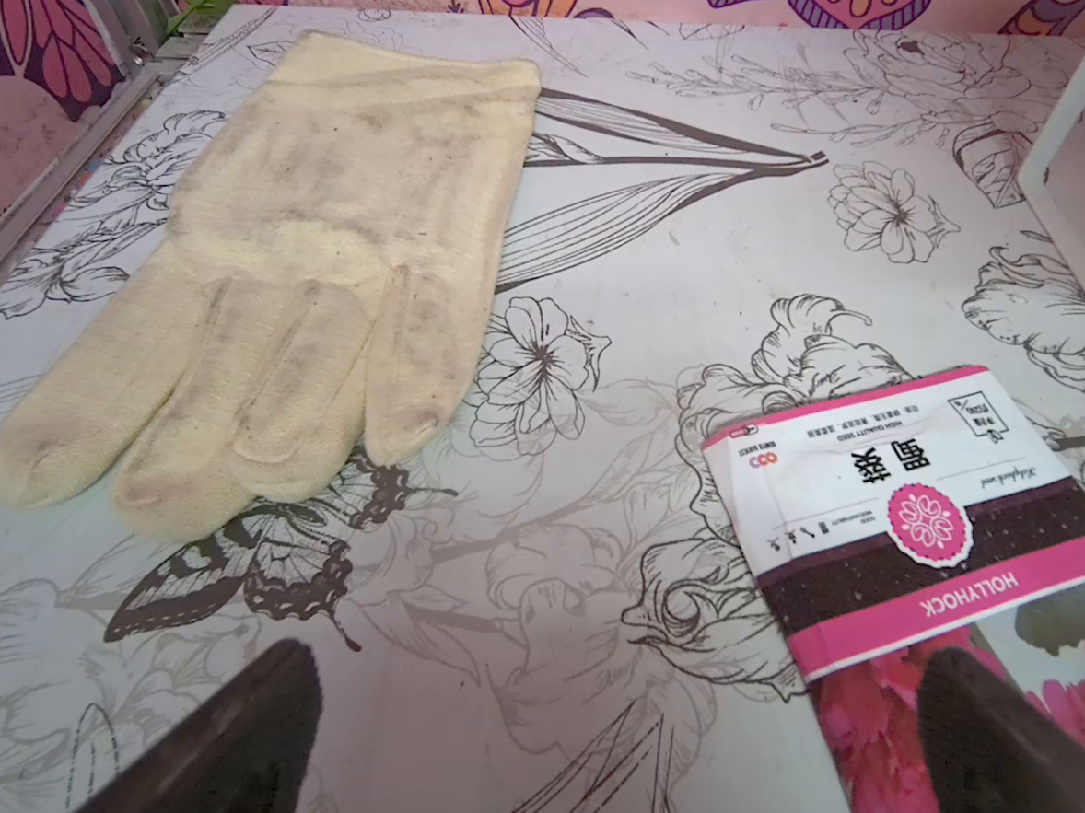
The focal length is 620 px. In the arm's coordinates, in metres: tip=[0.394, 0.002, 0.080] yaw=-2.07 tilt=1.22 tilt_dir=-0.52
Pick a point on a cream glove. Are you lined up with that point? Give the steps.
Cream glove: pixel (297, 321)
Spot straight below the gripper: (612, 772)
Gap right in the picture ≈ -0.109 m
Gap up in the picture ≈ 0.119 m
Picture right, in the arm's axes = (cos(yaw), sin(yaw)) = (cos(-2.07), sin(-2.07)) = (-0.479, -0.878)
Picture up, in the arm's axes = (-sin(yaw), cos(yaw)) = (0.878, -0.479)
Move = gap right * picture right + gap up * picture up = -0.109 * (-0.479, -0.878) + 0.119 * (0.878, -0.479) = (0.157, 0.039) m
New position = tip + move = (0.394, 0.002) + (0.157, 0.039) = (0.551, 0.041) m
Distance to move = sqrt(0.157^2 + 0.039^2) = 0.162 m
Lined up (within 0.02 m)? 0.162 >= 0.02, so no
